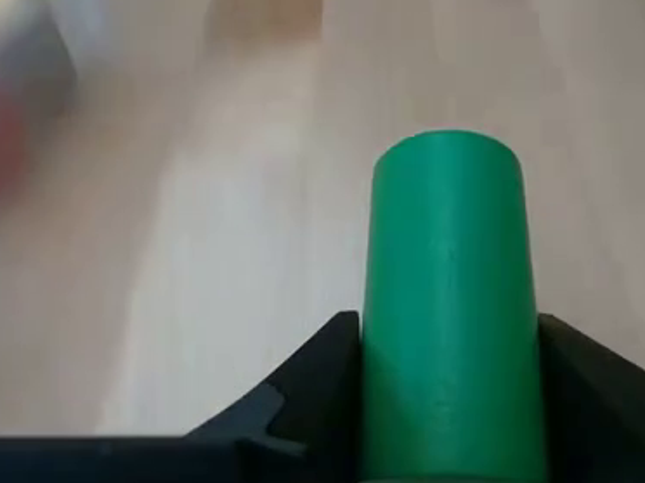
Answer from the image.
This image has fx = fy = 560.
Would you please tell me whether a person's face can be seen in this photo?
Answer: No, no face is visible.
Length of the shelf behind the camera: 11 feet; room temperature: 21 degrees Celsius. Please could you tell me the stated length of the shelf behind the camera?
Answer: 11 feet
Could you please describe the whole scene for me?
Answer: A smooth green cylinder that narrows towards the top stands out at the lower right, with black gripper parts on either side of it. Behind it is a pale, blurry surface that looks like wood. Blurry grey and red shapes can be seen at the left edge.
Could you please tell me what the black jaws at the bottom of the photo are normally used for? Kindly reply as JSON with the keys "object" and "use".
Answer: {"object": "black gripper jaws", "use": "grasping and holding objects"}
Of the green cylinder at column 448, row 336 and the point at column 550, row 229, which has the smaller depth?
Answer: green cylinder at column 448, row 336
